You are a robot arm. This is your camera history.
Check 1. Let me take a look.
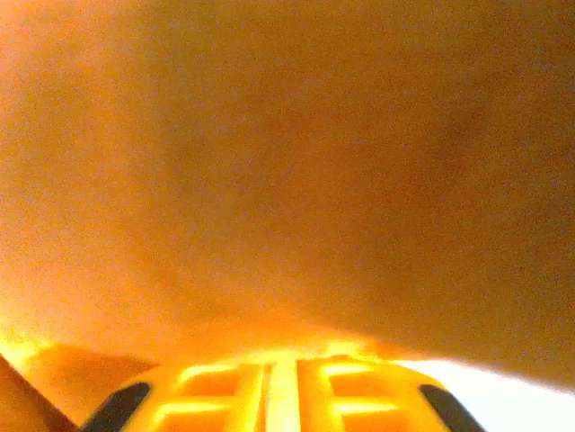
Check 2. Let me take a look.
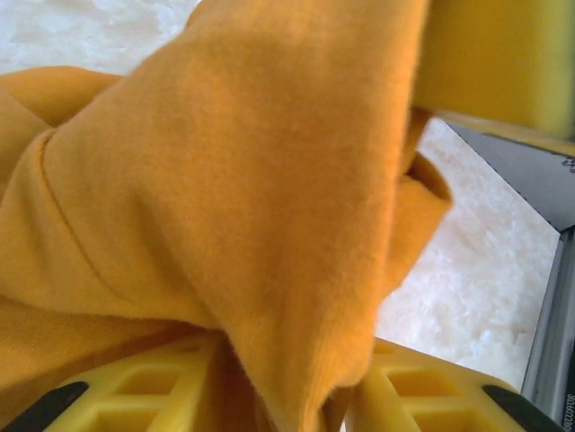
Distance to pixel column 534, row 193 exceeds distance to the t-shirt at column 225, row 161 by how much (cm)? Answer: 43.9 cm
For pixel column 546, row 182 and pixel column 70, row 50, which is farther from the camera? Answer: pixel column 546, row 182
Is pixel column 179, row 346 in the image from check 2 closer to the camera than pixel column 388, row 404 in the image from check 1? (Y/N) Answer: N
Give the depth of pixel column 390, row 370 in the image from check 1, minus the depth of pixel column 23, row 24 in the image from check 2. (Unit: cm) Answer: -19.0 cm
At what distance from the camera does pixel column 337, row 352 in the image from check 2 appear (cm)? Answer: 5.7 cm
